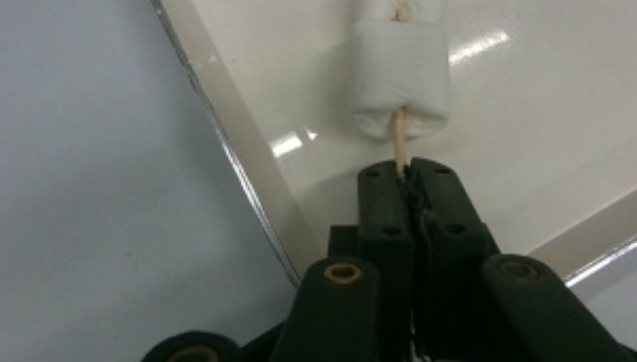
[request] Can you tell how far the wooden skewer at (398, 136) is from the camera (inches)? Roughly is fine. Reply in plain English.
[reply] From the lens, the wooden skewer at (398, 136) is about 4in away.
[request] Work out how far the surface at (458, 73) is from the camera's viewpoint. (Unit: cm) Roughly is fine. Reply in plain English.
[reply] The surface at (458, 73) has a depth from the camera of 12cm.
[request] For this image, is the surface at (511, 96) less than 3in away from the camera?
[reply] no
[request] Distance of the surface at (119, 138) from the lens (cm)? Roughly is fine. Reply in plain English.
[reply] The surface at (119, 138) lies at roughly 13cm from the camera.
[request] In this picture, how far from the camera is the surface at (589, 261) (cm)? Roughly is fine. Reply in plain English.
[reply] The surface at (589, 261) sits 11cm from the camera.
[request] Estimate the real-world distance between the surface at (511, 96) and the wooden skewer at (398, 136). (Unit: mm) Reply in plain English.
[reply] Taking depth into account, the surface at (511, 96) and the wooden skewer at (398, 136) are 46mm apart.
